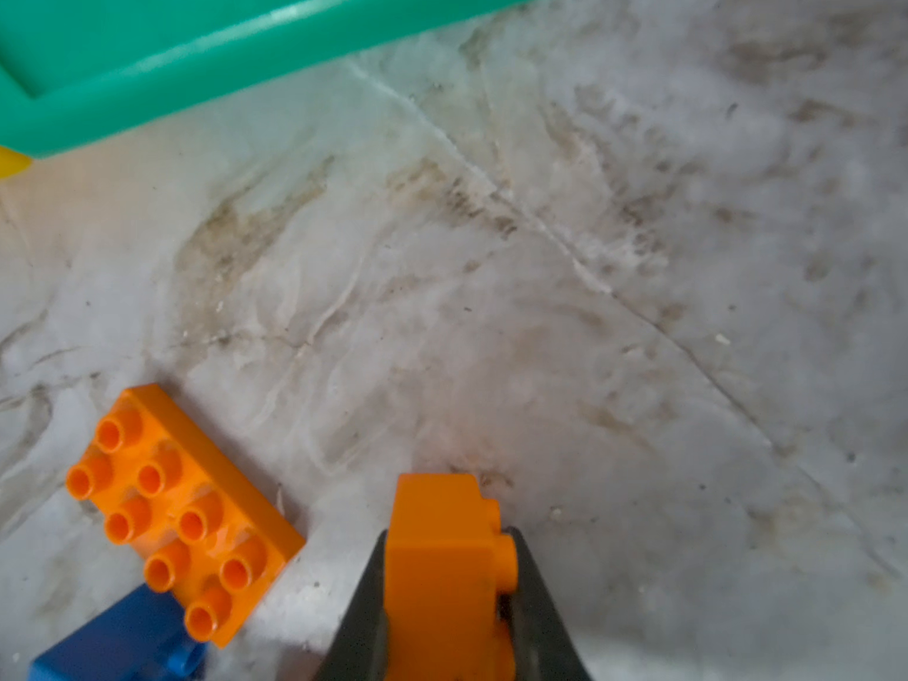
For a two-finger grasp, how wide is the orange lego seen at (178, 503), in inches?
Best guess: 1.4 inches.
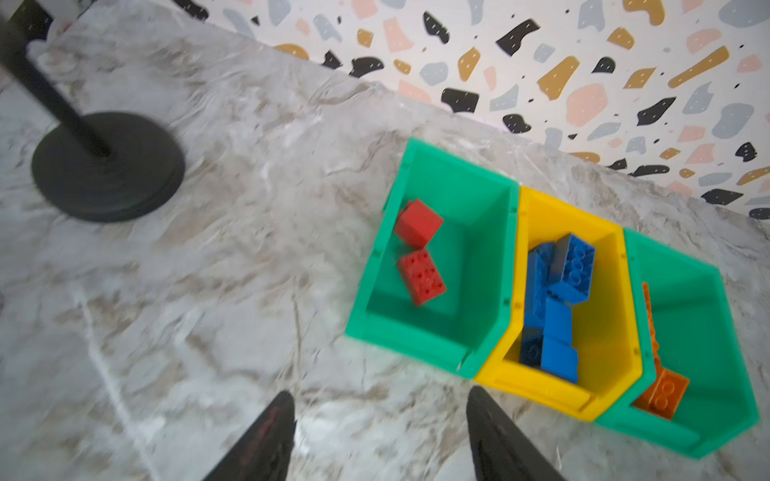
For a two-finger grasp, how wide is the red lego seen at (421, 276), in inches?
Best guess: 1.4 inches.
